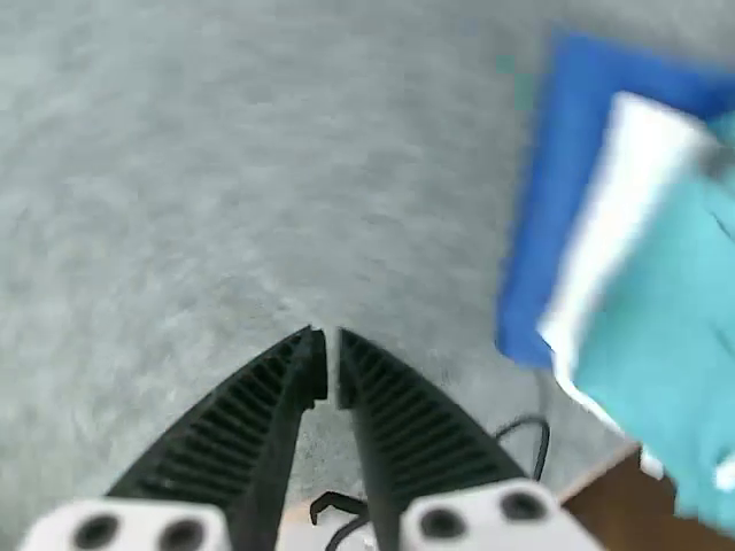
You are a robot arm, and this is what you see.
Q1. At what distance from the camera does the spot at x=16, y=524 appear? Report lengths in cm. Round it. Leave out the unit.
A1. 31

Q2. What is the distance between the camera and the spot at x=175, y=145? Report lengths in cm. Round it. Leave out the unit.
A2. 26

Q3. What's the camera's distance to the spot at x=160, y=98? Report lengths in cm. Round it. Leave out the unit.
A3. 25

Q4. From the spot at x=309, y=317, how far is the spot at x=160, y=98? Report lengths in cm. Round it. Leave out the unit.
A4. 13

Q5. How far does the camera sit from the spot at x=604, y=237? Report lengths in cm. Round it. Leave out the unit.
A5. 23

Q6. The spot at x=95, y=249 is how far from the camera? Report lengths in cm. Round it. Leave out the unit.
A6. 27

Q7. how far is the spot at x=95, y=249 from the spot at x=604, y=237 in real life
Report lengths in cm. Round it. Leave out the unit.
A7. 24

